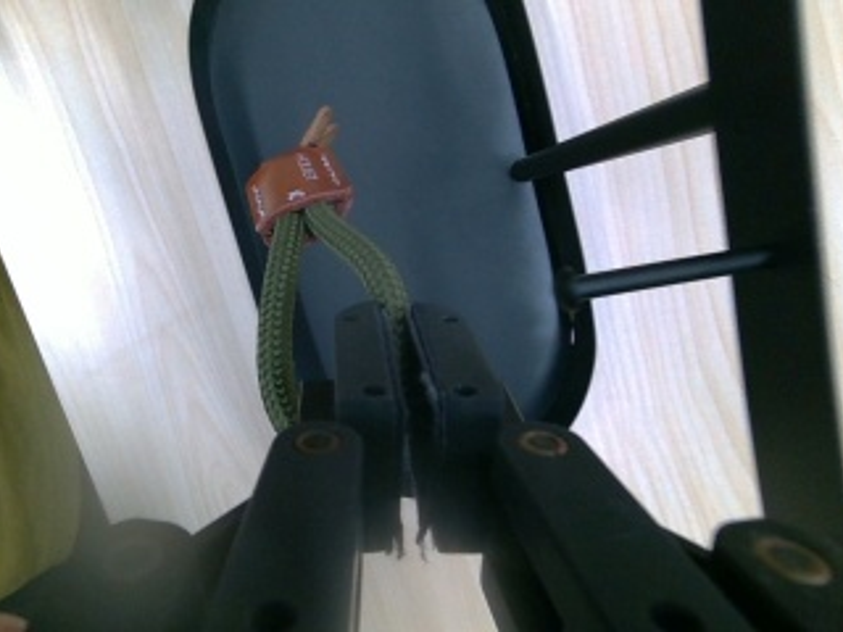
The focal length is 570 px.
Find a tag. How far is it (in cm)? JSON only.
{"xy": [301, 177], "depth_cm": 13.5}
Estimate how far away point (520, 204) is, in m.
0.291
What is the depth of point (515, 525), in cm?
6.4
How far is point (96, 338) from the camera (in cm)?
31.0
